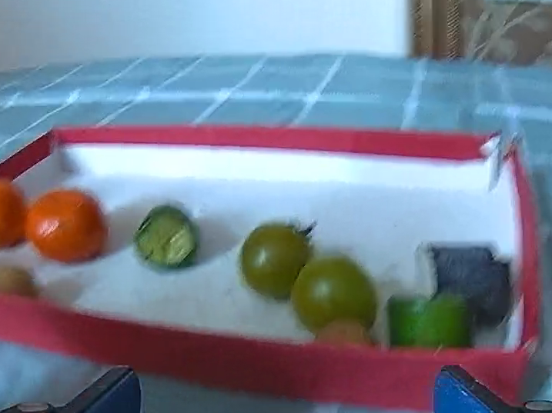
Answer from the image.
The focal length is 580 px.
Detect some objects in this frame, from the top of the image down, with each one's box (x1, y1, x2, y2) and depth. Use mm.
orange fruit: [25, 189, 108, 263]; 283 mm
green round fruit: [133, 205, 199, 269]; 278 mm
green round fruit: [239, 223, 312, 301]; 250 mm
green round fruit: [291, 255, 377, 333]; 221 mm
green round fruit: [387, 293, 473, 348]; 188 mm
brown round object: [316, 318, 373, 346]; 204 mm

